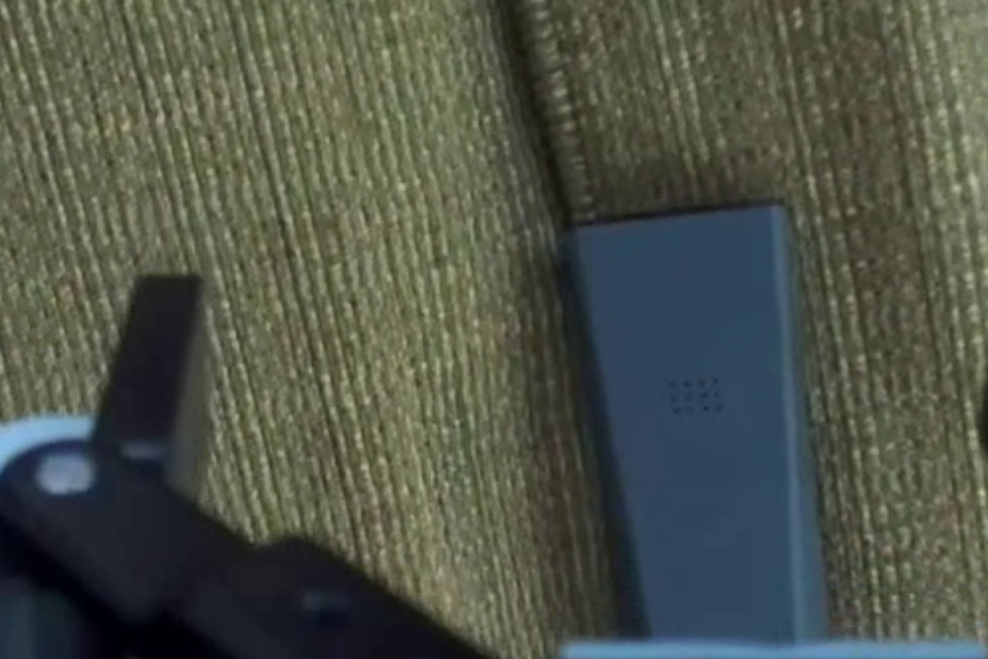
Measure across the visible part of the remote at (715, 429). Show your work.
Actual size ≈ 4.3 cm
Edges: (597, 440), (806, 421)
Apparent size = √((806 − 597)² + (440 − 421)²) = 210 px
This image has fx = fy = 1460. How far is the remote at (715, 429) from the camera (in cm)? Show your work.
Depth = focal length × actual size / apparent size = 1460 × 4.3 / 210 = 29.9 cm
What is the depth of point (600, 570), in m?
0.317
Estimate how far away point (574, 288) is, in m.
0.309
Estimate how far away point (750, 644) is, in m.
0.305
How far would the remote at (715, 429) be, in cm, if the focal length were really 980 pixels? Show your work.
Depth = focal length × actual size / apparent size = 980 × 4.3 / 210 = 20.1 cm
